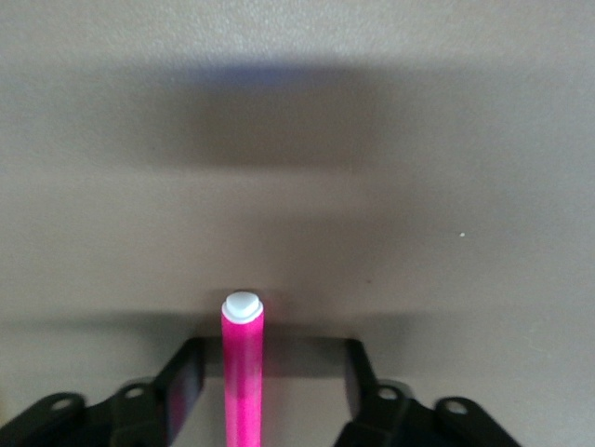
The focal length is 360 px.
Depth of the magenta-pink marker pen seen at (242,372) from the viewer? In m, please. 0.141
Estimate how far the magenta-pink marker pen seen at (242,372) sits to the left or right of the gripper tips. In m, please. 0.012 to the left
